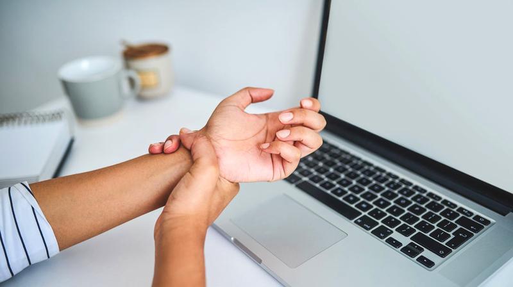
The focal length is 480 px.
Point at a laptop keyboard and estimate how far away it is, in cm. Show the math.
Pixel: (389, 206)
Opposite edges: (301, 164), (470, 241)
Size in the image = √((470 − 301)² + (241 − 164)²) = 186 px
Real size ≈ 20.6 cm
Depth = focal length × real size / size in the image = 480 × 20.6 / 186 = 53.2 cm
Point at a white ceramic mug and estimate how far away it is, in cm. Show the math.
Pixel: (97, 85)
Opposite edges: (62, 83), (140, 88)
Size in the image = √((140 − 62)² + (88 − 83)²) = 78 px
Real size ≈ 11.5 cm
Depth = focal length × real size / size in the image = 480 × 11.5 / 78 = 70.8 cm
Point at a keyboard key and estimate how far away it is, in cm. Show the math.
Pixel: (329, 200)
Opposite edges: (299, 183), (357, 216)
Size in the image = √((357 − 299)² + (216 − 183)²) = 67 px
Real size ≈ 7.6 cm
Depth = focal length × real size / size in the image = 480 × 7.6 / 67 = 54.4 cm
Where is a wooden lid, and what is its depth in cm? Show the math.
Pixel: (145, 50)
Opposite edges: (123, 53), (168, 47)
Size in the image = √((168 − 123)² + (53 − 47)²) = 45 px
Real size ≈ 7.3 cm
Depth = focal length × real size / size in the image = 480 × 7.3 / 45 = 77.9 cm
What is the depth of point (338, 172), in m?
0.585
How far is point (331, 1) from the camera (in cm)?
54.5
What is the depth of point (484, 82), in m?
0.469
